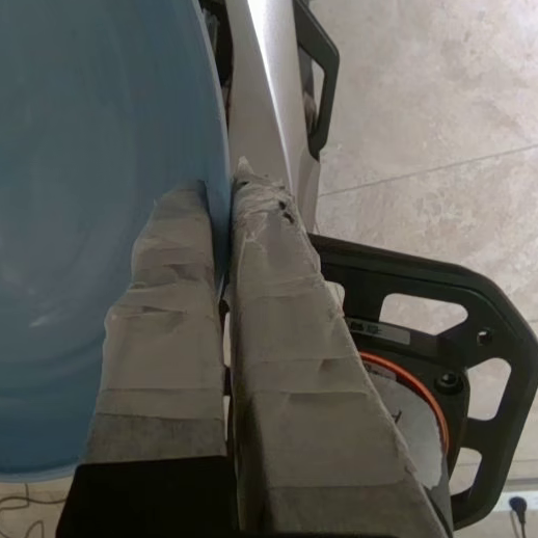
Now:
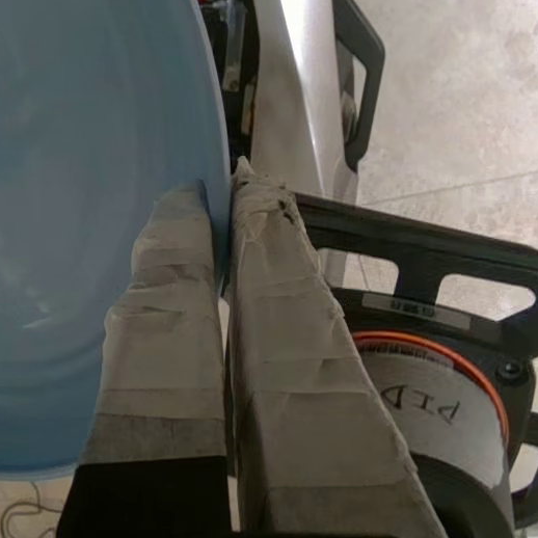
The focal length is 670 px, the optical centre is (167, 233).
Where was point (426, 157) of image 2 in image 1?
[378, 150]
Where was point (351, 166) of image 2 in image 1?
[313, 156]
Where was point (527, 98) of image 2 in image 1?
[461, 96]
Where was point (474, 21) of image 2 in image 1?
[414, 31]
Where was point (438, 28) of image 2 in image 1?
[384, 37]
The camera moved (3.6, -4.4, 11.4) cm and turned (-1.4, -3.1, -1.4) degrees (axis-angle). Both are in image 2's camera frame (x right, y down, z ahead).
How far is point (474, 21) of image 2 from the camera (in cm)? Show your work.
Match in image 1: (414, 31)
Lens distortion: small
With the camera's turn undone = (414, 31) rotated by (1.4, 3.1, 1.4) degrees = (463, 15)
Shift in x = 463 − 474 = -11 px
Pixels from centre = 463 − 167 = 296 px
Depth = (focal length × move right − pixels from centre × move ahead) / shift = (670 × 3.6 − 296 × 11.4) / (-11) = (2412 − 3374.4) / (-11) = -962.4 / (-11) = 87.5 cm
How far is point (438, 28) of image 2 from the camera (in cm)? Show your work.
Match in image 1: (384, 37)
Lens distortion: small
With the camera's turn undone = (384, 37) rotated by (1.4, 3.1, 1.4) degrees = (432, 21)
Shift in y = 21 − 28 = -7 px, too small to triangulate
Estimated depth ≈ 90.7 cm
